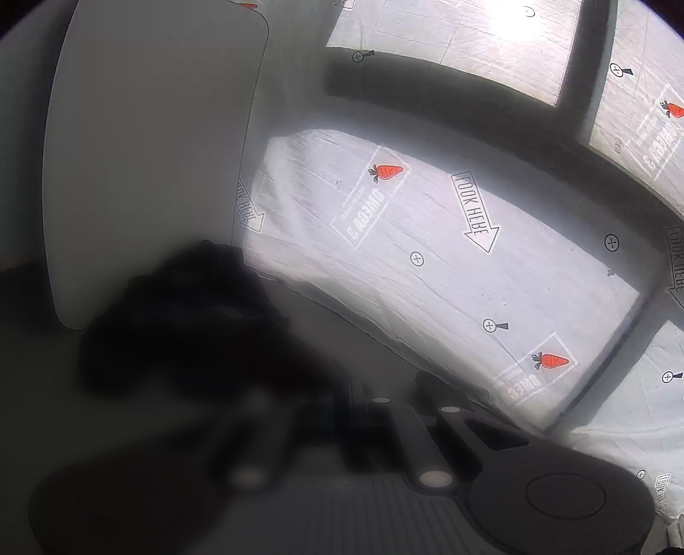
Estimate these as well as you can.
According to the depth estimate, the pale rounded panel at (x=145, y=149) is 0.394m from the camera.
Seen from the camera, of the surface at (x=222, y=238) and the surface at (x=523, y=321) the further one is the surface at (x=222, y=238).
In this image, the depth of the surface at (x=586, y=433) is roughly 0.488m.
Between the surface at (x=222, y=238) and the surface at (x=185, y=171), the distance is 0.185m.
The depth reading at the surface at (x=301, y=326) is 0.594m.
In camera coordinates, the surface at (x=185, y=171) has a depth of 0.482m.
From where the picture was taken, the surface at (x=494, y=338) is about 0.562m away.
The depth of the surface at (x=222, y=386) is 0.395m.
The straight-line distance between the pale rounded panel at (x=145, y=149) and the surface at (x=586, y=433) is 0.972m.
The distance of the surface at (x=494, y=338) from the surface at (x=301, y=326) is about 0.367m.
